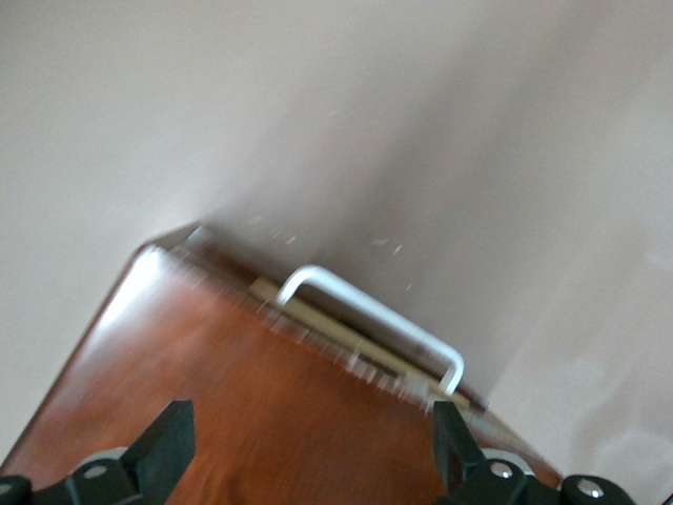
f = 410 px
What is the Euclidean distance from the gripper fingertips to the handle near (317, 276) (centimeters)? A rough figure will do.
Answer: 14 cm
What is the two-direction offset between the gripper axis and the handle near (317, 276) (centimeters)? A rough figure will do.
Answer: 1 cm to the left, then 4 cm up
